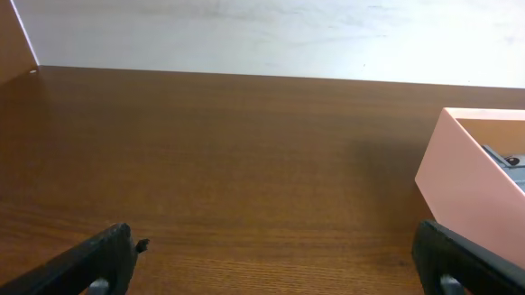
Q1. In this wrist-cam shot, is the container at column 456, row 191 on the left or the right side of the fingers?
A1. right

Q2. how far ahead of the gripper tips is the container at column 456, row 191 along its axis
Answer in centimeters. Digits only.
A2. 15.2

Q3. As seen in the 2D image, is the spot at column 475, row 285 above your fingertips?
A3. no

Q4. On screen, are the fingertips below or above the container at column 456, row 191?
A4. below

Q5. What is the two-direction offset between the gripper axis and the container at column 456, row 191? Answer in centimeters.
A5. 16.9 right, 9.8 down

